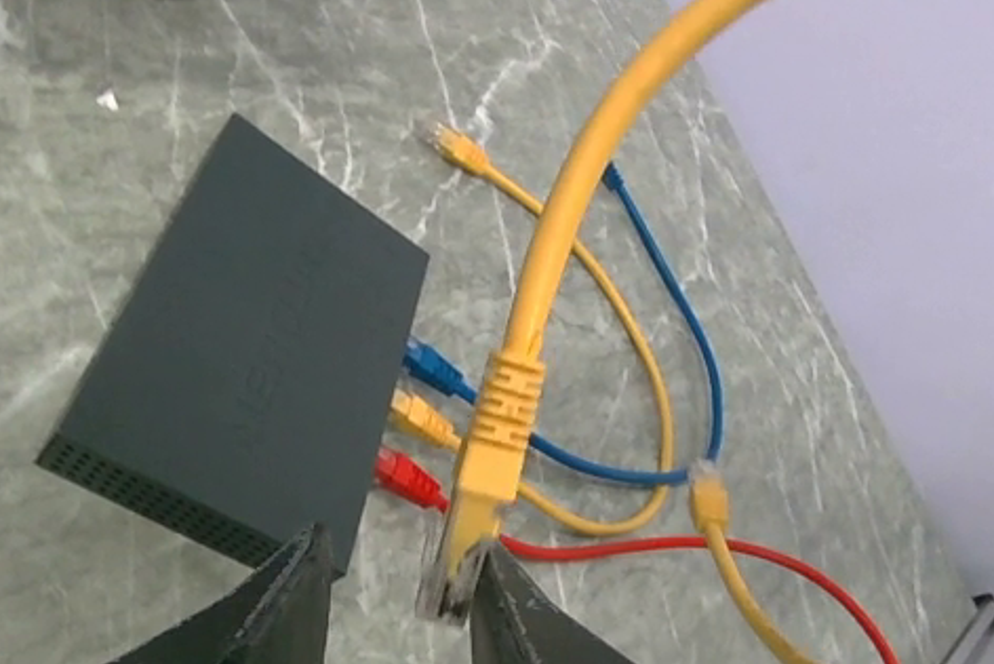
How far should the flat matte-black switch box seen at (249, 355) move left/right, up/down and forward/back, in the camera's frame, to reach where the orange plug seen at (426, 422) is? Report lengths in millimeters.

right by 60, down by 21, forward by 53

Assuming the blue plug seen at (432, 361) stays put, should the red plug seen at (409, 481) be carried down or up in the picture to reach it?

up

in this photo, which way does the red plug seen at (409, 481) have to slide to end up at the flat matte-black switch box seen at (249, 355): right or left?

left

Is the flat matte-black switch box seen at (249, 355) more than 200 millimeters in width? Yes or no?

No

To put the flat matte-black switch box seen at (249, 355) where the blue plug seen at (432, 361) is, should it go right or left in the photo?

right

